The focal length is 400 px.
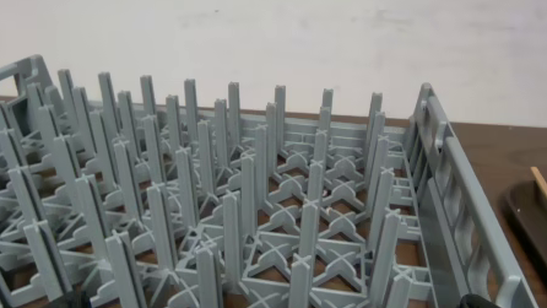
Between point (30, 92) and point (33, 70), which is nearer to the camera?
point (30, 92)

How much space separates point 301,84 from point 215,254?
16.39 inches

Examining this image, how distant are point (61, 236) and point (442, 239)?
0.310 meters

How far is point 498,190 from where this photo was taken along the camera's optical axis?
44.0cm

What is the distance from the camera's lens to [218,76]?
1.983ft

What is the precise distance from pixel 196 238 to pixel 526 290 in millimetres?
241

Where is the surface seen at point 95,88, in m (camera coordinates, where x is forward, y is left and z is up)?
(0.637, 0.283, 0.103)

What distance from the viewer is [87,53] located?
2.002 feet

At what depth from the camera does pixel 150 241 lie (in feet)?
1.085

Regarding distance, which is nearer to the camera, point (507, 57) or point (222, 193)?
point (222, 193)

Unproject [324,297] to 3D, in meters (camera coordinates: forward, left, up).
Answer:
(0.287, -0.037, -0.105)

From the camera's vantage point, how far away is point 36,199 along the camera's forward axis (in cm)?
29.9

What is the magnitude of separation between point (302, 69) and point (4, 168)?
1.294 ft

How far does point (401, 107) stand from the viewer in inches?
23.51

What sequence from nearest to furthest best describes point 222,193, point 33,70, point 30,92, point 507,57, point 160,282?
point 160,282
point 222,193
point 30,92
point 33,70
point 507,57

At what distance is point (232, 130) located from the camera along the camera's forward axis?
47.6 cm

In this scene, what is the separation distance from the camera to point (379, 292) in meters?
0.278
